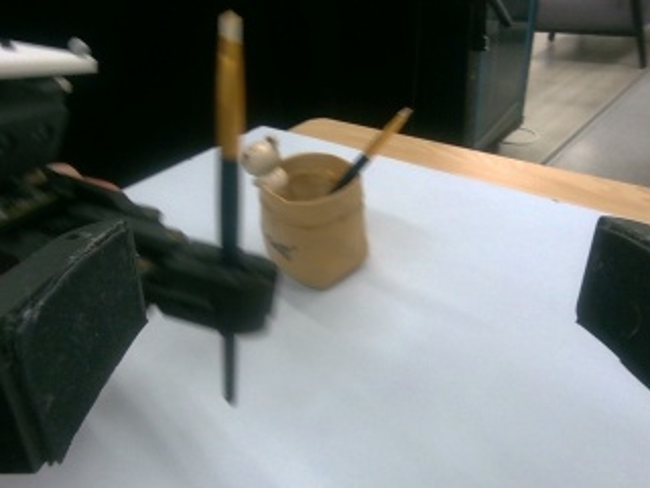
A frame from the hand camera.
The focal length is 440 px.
1. the tan cup how wide
about 7.2 centimetres
